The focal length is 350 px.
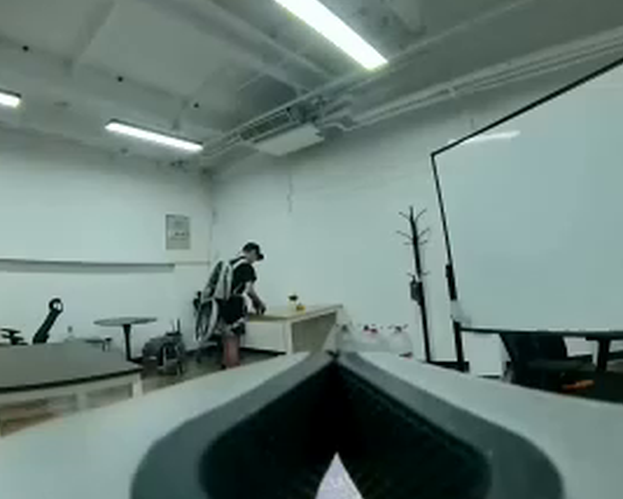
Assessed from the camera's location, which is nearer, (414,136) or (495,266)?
(495,266)

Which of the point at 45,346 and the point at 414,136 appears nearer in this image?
the point at 45,346

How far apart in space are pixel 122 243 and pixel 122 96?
2.124 m

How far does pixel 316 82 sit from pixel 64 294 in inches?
163.01

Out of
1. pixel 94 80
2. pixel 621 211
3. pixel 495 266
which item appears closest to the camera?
pixel 621 211

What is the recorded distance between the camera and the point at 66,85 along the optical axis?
297.7cm

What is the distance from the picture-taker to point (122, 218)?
4739mm

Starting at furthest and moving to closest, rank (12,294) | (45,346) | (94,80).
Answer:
(12,294)
(94,80)
(45,346)

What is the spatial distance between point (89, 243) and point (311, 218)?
301.0 centimetres

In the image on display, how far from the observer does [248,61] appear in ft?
10.165

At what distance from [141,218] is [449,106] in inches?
175.36

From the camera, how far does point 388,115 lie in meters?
3.466

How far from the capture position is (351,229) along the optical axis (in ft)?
13.799

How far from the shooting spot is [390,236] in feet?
12.654

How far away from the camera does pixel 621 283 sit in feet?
3.047

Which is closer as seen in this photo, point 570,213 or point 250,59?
point 570,213

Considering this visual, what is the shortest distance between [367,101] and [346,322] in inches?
103.64

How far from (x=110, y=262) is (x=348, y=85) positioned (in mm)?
3909

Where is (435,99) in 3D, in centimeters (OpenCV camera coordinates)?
(121.5, -144.7, 309.7)

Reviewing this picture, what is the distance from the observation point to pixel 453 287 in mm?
1641

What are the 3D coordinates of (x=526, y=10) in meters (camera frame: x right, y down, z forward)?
(2.195, -2.351, 2.673)

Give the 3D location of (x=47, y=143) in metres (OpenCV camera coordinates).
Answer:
(-3.501, -1.256, 3.914)

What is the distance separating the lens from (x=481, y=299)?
149.1 cm
